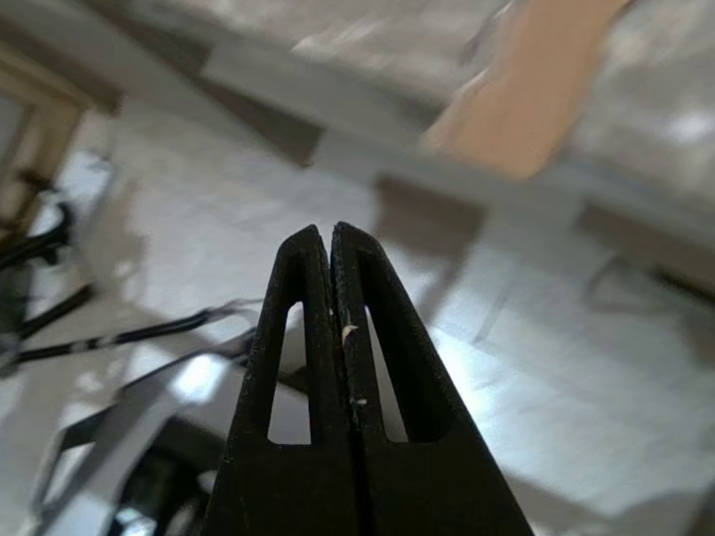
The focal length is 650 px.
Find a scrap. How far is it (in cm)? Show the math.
Location: (561, 47)
Edge pixels: (512, 2), (603, 54)
Apparent size = sqrt((603 - 512)^2 + (54 - 2)^2) = 105 px
Real size: about 2.6 cm
Distance from the camera = focal length * real size / apparent size = 650 * 2.6 / 105 = 16.1 cm
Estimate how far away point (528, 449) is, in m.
0.965
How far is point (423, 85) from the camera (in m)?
0.171
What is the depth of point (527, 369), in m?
0.969
